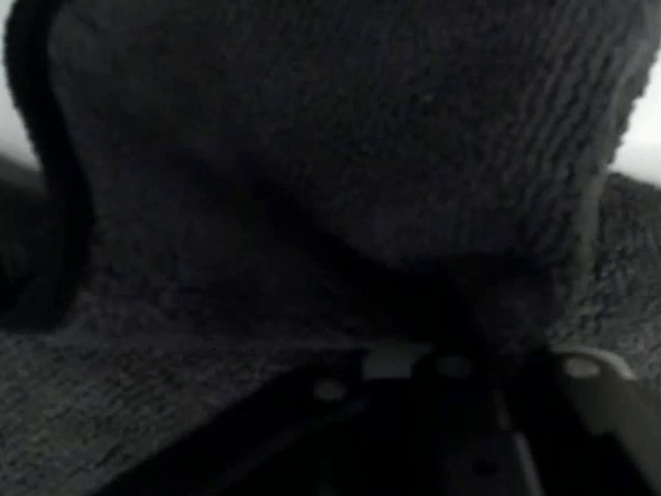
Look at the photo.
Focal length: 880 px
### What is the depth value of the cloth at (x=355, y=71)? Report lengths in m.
The depth is 0.145 m.

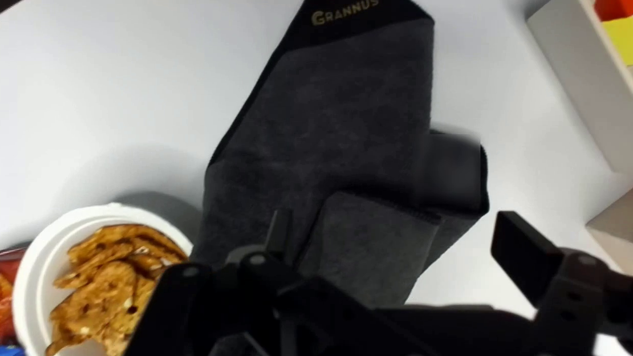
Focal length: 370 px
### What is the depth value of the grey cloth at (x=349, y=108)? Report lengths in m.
The depth is 0.267 m.

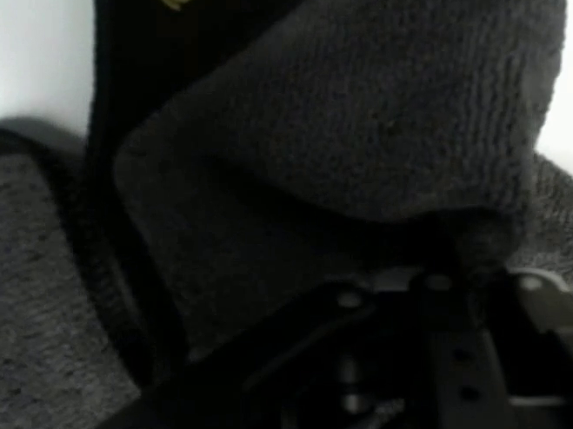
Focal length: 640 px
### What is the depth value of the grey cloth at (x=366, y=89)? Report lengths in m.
The depth is 0.133 m.

